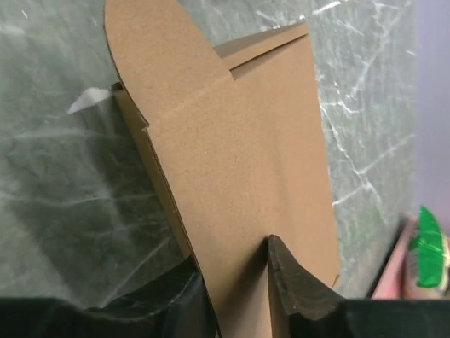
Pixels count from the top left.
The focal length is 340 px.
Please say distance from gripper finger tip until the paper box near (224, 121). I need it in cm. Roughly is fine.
approx. 6 cm

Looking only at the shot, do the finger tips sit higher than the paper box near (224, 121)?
no

